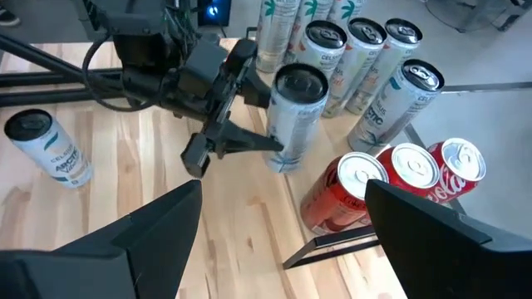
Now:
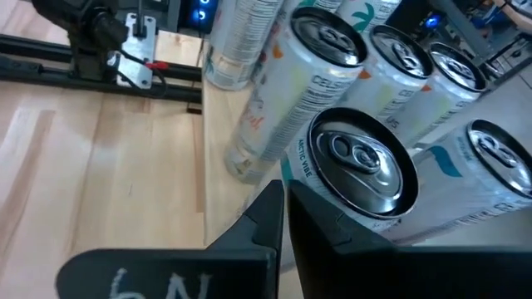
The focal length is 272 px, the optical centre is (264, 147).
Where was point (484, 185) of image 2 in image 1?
[410, 90]
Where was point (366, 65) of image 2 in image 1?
[348, 43]
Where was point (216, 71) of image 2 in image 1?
[262, 62]
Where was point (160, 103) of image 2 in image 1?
hidden
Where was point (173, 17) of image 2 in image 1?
[193, 18]
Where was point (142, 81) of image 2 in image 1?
hidden
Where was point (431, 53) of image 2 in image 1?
[387, 26]
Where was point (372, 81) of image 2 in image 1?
[353, 50]
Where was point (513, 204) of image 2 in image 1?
[425, 96]
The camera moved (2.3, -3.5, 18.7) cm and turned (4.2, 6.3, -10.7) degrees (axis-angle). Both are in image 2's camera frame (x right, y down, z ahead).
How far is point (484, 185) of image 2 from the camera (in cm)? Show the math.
Same point in image 1: (410, 90)
Lens distortion: small
With the camera's turn undone = (410, 90) rotated by (-4.2, -6.3, 10.7) degrees = (378, 136)
Shift in x = 378 - 484 = -106 px
Pixels from centre = 378 - 264 = 114 px
Depth = (focal length · move right - pixels from centre · move ahead) / shift = (272 · 2.3 - 114 · 18.7) / (-106) = (625.6 - 2131.8) / (-106) = -1506.2 / (-106) = 14.2 cm
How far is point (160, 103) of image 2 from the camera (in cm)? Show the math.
Same point in image 1: hidden, so can't triangulate
Estimated depth ≈ 46.0 cm
